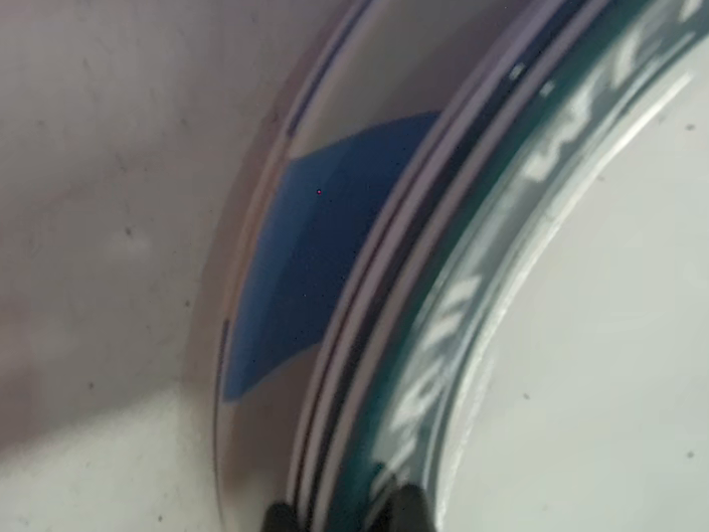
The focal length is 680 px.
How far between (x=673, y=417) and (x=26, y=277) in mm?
121

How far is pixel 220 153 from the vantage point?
103 millimetres

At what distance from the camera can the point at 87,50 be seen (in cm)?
8.7

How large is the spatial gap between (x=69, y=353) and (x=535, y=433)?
79 mm

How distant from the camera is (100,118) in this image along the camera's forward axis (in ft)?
0.30

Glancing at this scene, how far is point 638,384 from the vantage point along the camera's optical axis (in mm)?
133

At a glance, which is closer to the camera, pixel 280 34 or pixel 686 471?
pixel 280 34

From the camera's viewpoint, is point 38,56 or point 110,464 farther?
point 110,464

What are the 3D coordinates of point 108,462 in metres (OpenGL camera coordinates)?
(-0.043, -0.031, -0.118)

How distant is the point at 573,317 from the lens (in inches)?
4.60

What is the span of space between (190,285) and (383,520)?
0.04 meters

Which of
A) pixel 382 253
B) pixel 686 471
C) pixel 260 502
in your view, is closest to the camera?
pixel 382 253

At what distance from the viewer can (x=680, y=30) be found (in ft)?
0.24

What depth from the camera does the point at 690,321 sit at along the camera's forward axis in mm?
132

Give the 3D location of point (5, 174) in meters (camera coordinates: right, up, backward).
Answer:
(-0.049, 0.012, -0.089)

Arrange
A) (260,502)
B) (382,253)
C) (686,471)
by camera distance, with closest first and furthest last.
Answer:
1. (382,253)
2. (260,502)
3. (686,471)

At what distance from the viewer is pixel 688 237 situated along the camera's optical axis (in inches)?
4.75

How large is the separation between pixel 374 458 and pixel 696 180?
70 mm

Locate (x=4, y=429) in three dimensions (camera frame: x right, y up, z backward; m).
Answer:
(-0.055, -0.024, -0.106)

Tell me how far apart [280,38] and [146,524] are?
8.5 centimetres

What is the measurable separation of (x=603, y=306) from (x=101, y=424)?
0.09 meters

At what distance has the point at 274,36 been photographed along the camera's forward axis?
9.8 cm
